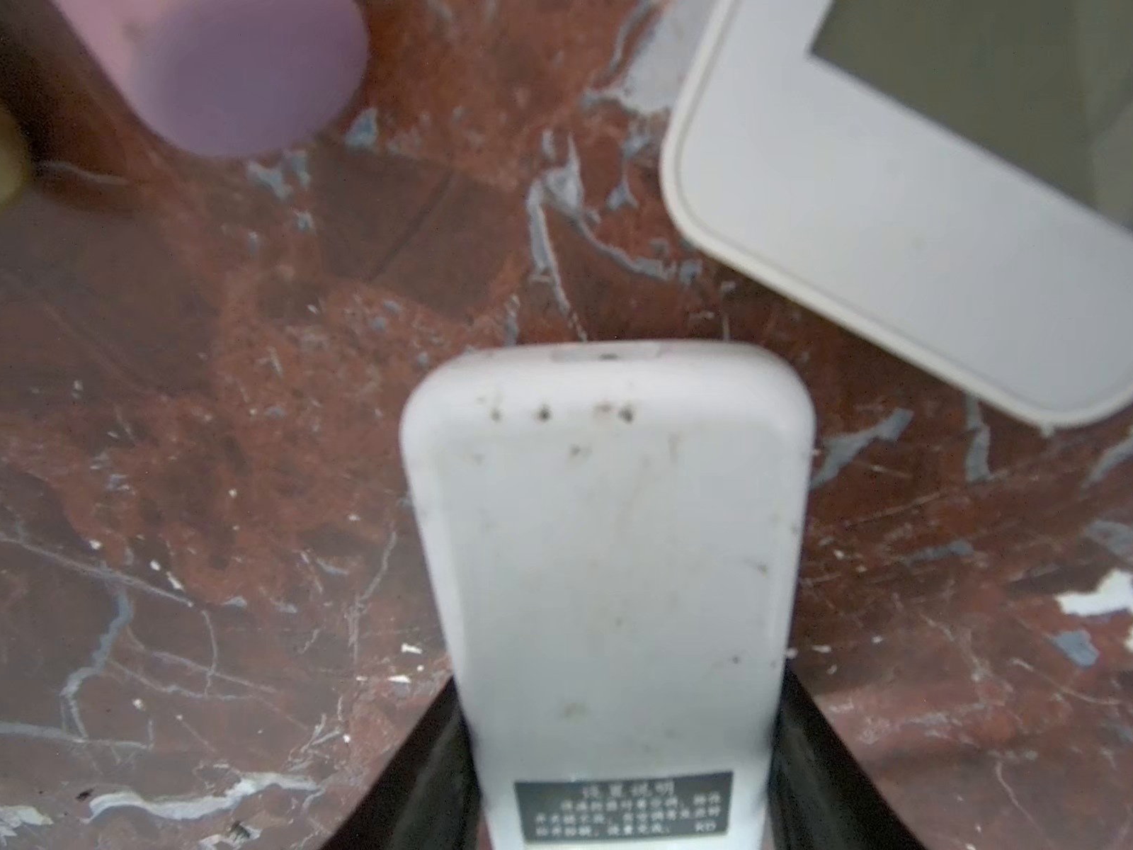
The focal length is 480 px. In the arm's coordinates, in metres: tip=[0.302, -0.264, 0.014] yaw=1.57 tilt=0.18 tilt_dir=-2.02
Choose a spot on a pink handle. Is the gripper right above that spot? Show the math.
Pink handle: at (233, 75)
Where the gripper would land: (625, 699)
Error right in the picture: about -0.038 m
Error up in the picture: about 0.096 m
Picture right, in the arm's axes = (cos(yaw), sin(yaw)) = (cos(1.57), sin(1.57)) = (0.001, 1.000)
Picture up, in the arm's axes = (-sin(yaw), cos(yaw)) = (-1.000, 0.001)
Move = error right * picture right + error up * picture up = -0.038 * (0.001, 1.000) + 0.096 * (-1.000, 0.001) = (-0.096, -0.038) m
New position = tip + move = (0.302, -0.264) + (-0.096, -0.038) = (0.206, -0.302) m
Distance to move = sqrt((-0.096)^2 + (-0.038)^2) = 0.103 m
Lined up (within 0.02 m)? 0.103 >= 0.02, so no
